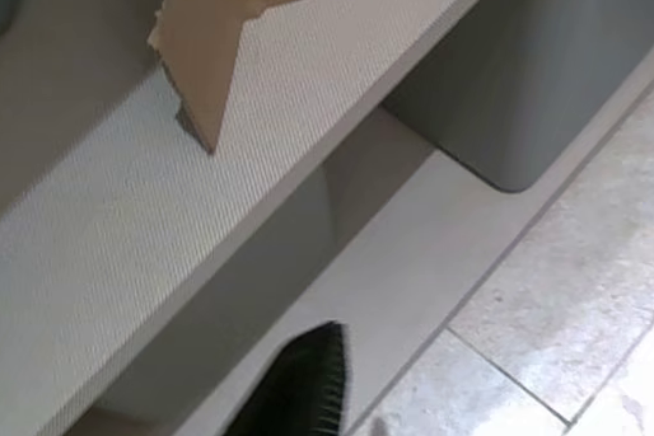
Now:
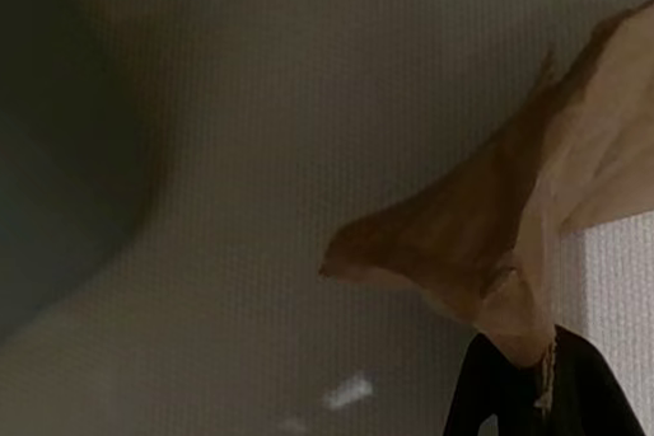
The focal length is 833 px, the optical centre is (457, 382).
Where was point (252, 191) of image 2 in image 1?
out of view
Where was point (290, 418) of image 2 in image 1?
[123, 89]
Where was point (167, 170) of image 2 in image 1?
out of view
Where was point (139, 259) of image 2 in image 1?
[17, 28]
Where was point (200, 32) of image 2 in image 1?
out of view
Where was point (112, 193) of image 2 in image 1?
out of view
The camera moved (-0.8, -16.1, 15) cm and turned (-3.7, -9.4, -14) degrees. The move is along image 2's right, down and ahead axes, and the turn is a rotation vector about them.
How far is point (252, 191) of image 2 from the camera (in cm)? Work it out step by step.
In image 1: out of view, so can't triangulate
Estimated depth ≈ 17.9 cm
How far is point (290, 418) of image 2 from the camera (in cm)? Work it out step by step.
In image 1: (123, 89)
Lens distortion: small
Corrected for the turn = (123, 89) rotated by (3.7, 9.4, 14) degrees = (349, -14)
Disparity in y = -14 - 418 = -432 px
Pixels from centre = -14 - 382 = -396 px
Depth = (focal length · move down - pixels from centre · move ahead) / disparity = (833 · (-16.1) - (-396) · 15) / (-432) = (-13411.3 - (-5940)) / (-432) = -7471.3 / (-432) = 17.3 cm
